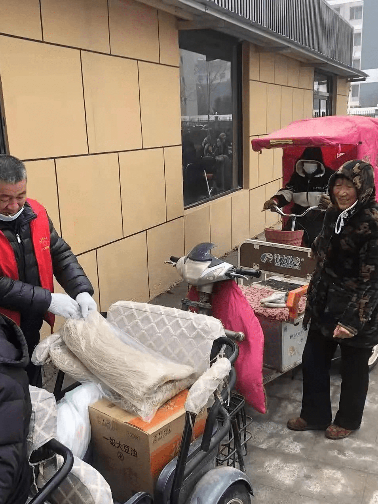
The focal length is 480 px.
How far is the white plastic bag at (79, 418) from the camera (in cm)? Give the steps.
Edge pixels: (93, 383), (74, 455)
Real span ≈ 31.5 cm
Apparent span = √((93 - 74)² + (455 - 383)²) = 74 px
Depth = focal length × real span / apparent span = 480 × 31.5 / 74 = 204.3 cm
